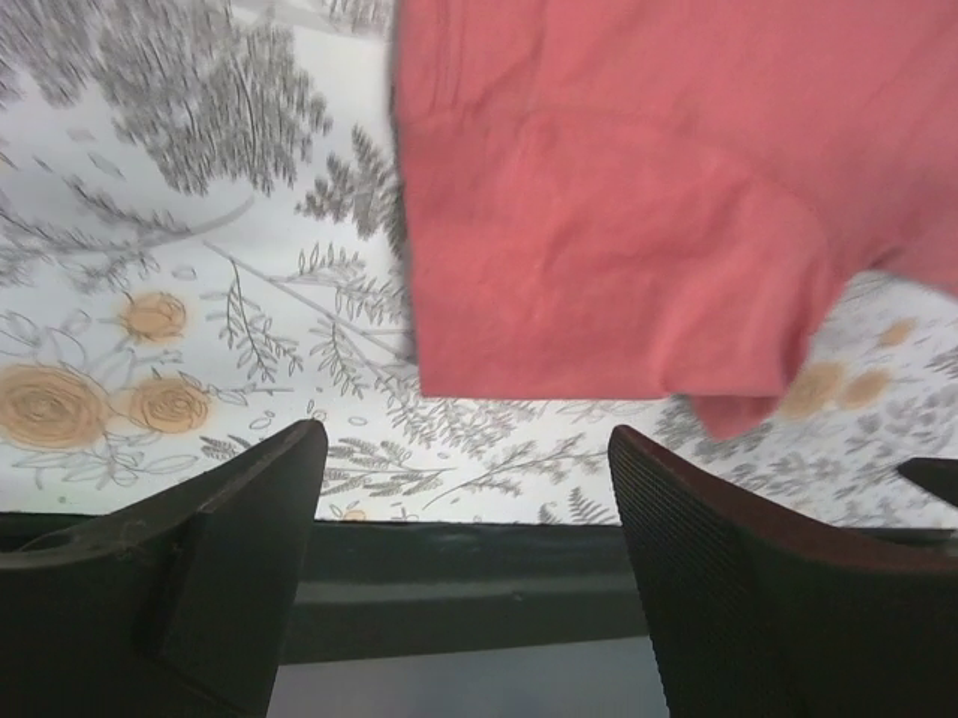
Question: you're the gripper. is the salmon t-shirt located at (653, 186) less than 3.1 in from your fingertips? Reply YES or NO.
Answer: NO

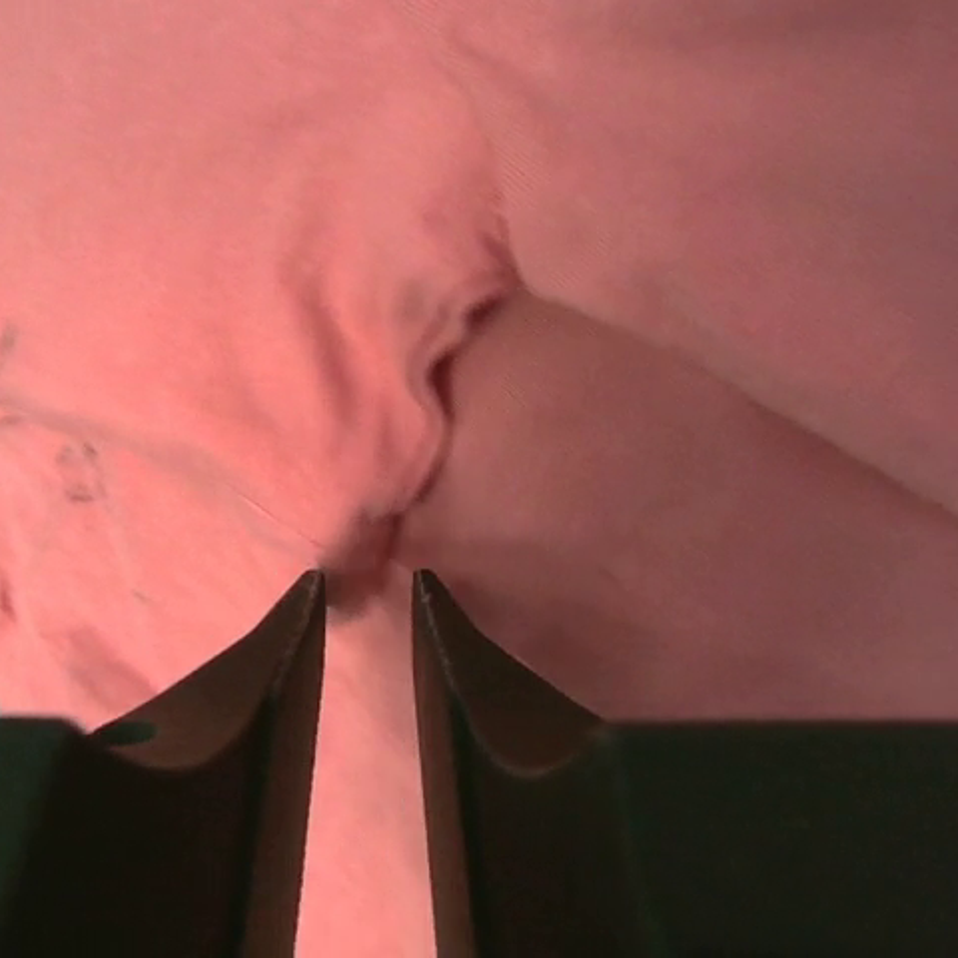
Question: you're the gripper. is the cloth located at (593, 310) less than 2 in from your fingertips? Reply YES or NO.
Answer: NO

